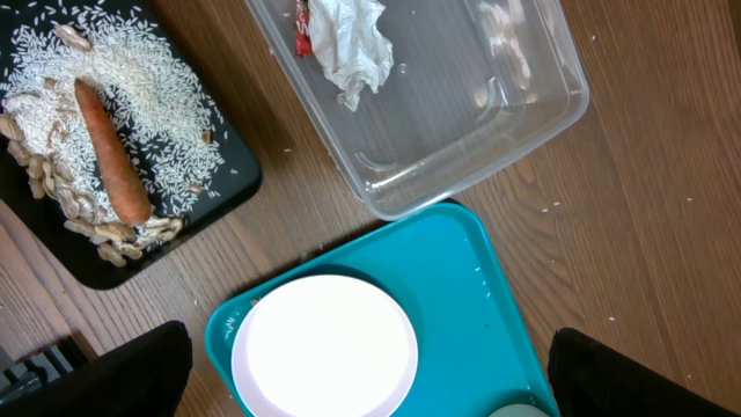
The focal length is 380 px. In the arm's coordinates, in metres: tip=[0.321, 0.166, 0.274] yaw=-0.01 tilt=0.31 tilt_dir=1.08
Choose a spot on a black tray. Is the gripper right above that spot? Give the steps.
Black tray: at (39, 212)
Where the gripper would land: (328, 193)
Gap right in the image ≈ -0.244 m
Gap up in the image ≈ -0.010 m
Image right, in the arm's axes = (cos(yaw), sin(yaw)) = (cos(-0.01), sin(-0.01)) = (1.000, -0.010)
Image up, in the arm's axes = (-sin(yaw), cos(yaw)) = (0.010, 1.000)
Move = gap right * image right + gap up * image up = -0.244 * (1.000, -0.010) + (-0.010) * (0.010, 1.000) = (-0.244, -0.008) m
New position = tip + move = (0.321, 0.166) + (-0.244, -0.008) = (0.077, 0.158) m
Distance to move = sqrt((-0.244)^2 + (-0.008)^2) = 0.244 m
Lined up (within 0.02 m)? 0.244 >= 0.02, so no
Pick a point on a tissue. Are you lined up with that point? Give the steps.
Tissue: at (353, 53)
Where the gripper would land: (328, 193)
Gap right in the image ≈ 0.019 m
Gap up in the image ≈ 0.120 m
Image right, in the arm's axes = (cos(yaw), sin(yaw)) = (cos(-0.01), sin(-0.01)) = (1.000, -0.010)
Image up, in the arm's axes = (-sin(yaw), cos(yaw)) = (0.010, 1.000)
Move = gap right * image right + gap up * image up = 0.019 * (1.000, -0.010) + 0.120 * (0.010, 1.000) = (0.020, 0.120) m
New position = tip + move = (0.321, 0.166) + (0.020, 0.120) = (0.341, 0.286) m
Distance to move = sqrt(0.020^2 + 0.120^2) = 0.122 m
Lined up (within 0.02 m)? 0.122 >= 0.02, so no
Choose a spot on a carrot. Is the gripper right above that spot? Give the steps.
Carrot: at (122, 183)
Where the gripper would land: (328, 193)
Gap right in the image ≈ -0.176 m
Gap up in the image ≈ 0.014 m
Image right, in the arm's axes = (cos(yaw), sin(yaw)) = (cos(-0.01), sin(-0.01)) = (1.000, -0.010)
Image up, in the arm's axes = (-sin(yaw), cos(yaw)) = (0.010, 1.000)
Move = gap right * image right + gap up * image up = -0.176 * (1.000, -0.010) + 0.014 * (0.010, 1.000) = (-0.176, 0.016) m
New position = tip + move = (0.321, 0.166) + (-0.176, 0.016) = (0.145, 0.182) m
Distance to move = sqrt((-0.176)^2 + 0.016^2) = 0.177 m
Lined up (within 0.02 m)? 0.177 >= 0.02, so no
